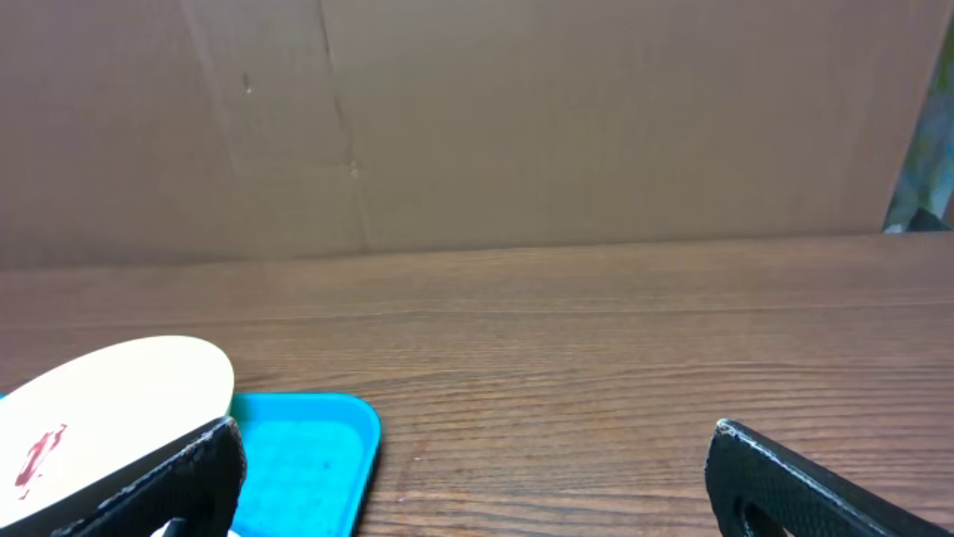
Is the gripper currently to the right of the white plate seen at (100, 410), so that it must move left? Yes
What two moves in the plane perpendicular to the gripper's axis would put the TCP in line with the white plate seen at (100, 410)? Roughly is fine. Left by 11 inches, then down by 7 inches
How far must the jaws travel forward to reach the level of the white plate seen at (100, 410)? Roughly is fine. 8 inches
